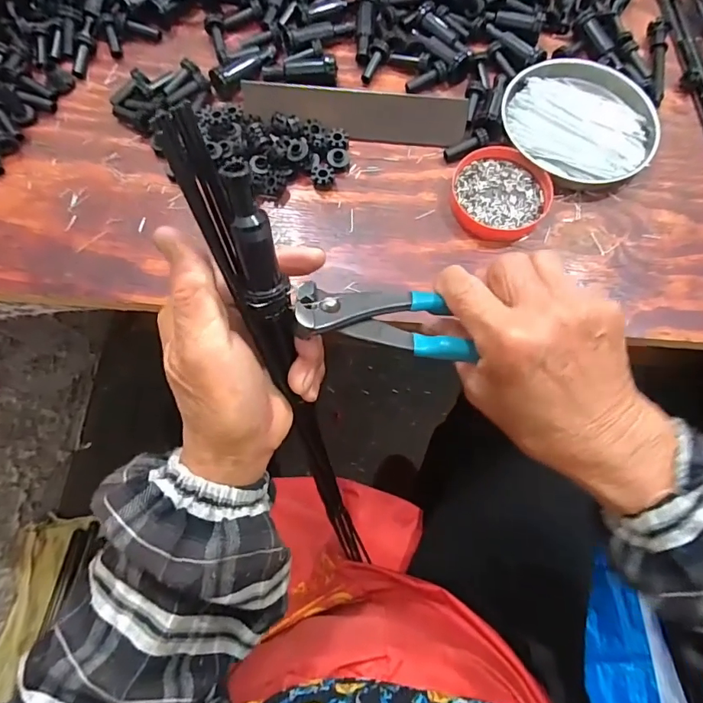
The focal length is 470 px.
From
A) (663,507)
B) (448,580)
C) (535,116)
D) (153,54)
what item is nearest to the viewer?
(663,507)

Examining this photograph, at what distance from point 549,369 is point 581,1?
1.470 ft

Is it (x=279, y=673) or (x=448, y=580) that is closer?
(x=279, y=673)

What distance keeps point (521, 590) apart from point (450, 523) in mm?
103

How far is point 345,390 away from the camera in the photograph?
1.112 metres

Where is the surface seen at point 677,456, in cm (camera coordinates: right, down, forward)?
(15.9, 5.1, 21.8)

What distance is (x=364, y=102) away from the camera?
0.436 metres

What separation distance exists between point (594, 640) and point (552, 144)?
2.959 feet

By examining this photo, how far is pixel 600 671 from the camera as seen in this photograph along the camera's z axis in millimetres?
837

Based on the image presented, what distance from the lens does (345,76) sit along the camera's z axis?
43.5 centimetres

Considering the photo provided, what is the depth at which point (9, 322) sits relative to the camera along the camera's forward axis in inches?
34.97

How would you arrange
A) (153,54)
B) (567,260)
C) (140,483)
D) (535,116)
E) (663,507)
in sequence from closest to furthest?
1. (663,507)
2. (140,483)
3. (567,260)
4. (535,116)
5. (153,54)

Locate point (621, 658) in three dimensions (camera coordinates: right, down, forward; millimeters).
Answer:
(491, 553, 824)

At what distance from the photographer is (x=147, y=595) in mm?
243

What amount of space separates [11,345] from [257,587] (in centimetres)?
86.8

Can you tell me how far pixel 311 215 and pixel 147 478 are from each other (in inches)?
9.35

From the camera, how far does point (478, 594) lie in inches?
20.24

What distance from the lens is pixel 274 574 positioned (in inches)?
10.53

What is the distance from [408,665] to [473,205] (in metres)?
0.346

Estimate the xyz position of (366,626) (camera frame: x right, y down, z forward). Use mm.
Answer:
(13, 206, 357)

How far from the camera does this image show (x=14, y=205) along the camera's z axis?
1.307ft

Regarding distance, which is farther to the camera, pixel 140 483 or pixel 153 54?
pixel 153 54

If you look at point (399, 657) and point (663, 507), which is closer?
point (663, 507)
